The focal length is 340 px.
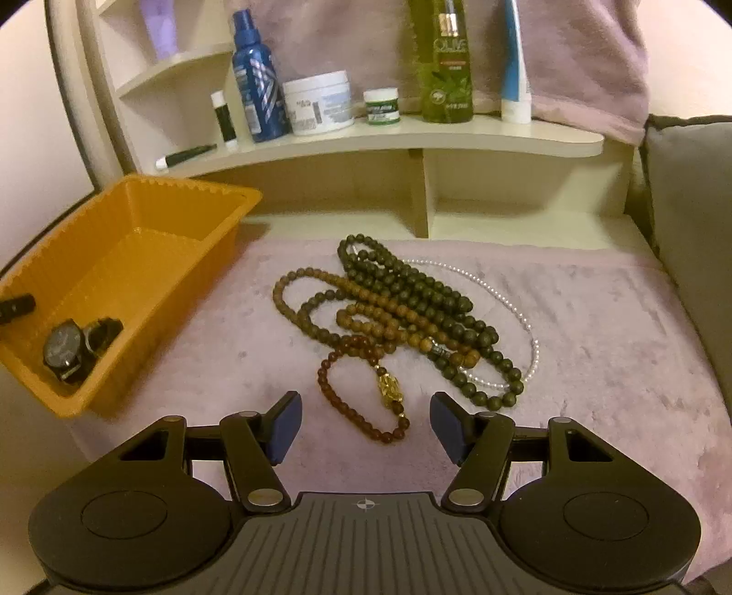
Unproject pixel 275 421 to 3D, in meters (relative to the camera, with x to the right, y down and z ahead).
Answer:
(-0.025, 0.030, 0.091)

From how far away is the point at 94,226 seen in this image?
29.6 cm

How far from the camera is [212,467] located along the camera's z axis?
16.3 centimetres

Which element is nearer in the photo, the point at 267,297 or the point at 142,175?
the point at 267,297

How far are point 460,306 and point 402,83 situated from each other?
229 millimetres

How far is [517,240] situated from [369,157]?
7.34 inches

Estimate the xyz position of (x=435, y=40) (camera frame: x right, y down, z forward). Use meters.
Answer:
(0.058, -0.222, 0.207)

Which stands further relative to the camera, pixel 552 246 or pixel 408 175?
pixel 408 175

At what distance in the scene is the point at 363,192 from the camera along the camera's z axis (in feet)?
1.271

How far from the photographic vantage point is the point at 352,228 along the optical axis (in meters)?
0.343

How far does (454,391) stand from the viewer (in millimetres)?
181

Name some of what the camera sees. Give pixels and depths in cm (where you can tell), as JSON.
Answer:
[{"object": "orange tray", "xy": [137, 256], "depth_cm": 33.2}, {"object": "reddish-brown bead bracelet", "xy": [352, 412]}, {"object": "white cream jar", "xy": [320, 103], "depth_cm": 26.4}, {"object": "blue spray bottle", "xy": [256, 82], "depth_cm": 26.8}, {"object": "black wristwatch", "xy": [69, 350], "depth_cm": 19.3}, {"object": "small green-labelled pot", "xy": [381, 107], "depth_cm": 26.6}]

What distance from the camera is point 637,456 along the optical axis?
0.125 meters

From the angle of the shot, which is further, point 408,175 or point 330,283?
point 408,175

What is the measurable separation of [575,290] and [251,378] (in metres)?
0.238

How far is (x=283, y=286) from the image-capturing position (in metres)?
0.276

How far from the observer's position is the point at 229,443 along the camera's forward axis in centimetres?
7.4
